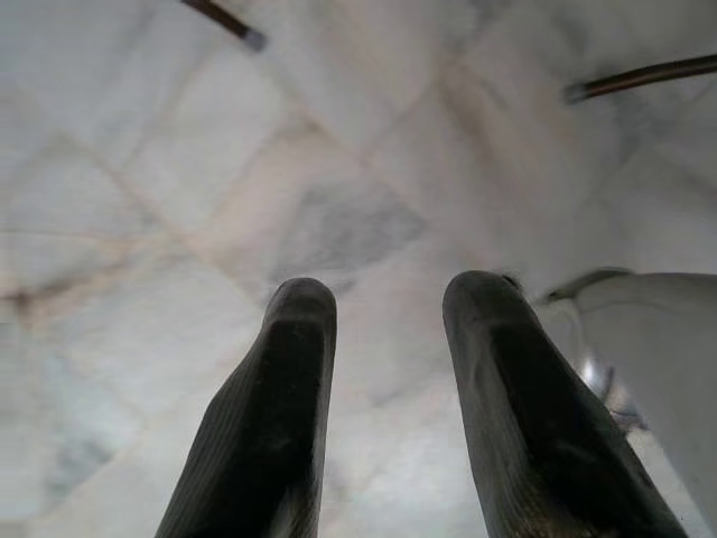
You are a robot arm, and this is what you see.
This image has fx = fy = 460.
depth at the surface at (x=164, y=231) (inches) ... 25
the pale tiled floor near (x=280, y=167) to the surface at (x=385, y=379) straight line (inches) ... 13
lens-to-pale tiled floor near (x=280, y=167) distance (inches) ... 25
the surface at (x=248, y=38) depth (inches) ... 25
